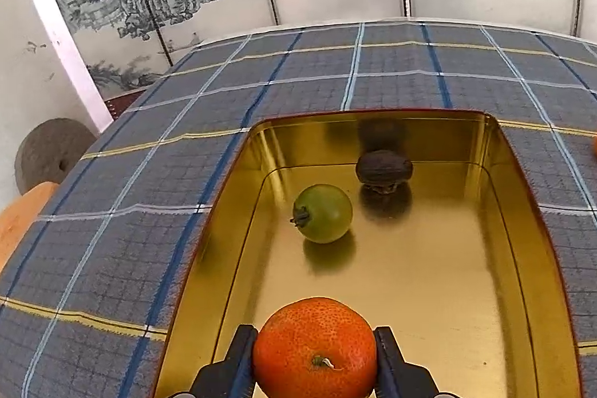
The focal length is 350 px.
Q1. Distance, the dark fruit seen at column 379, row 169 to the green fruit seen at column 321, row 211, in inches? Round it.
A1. approx 2 inches

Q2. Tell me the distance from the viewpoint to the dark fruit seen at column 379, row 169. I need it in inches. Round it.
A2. That's 9 inches.

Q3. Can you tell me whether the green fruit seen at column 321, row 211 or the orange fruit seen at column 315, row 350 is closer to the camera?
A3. That would be the orange fruit.

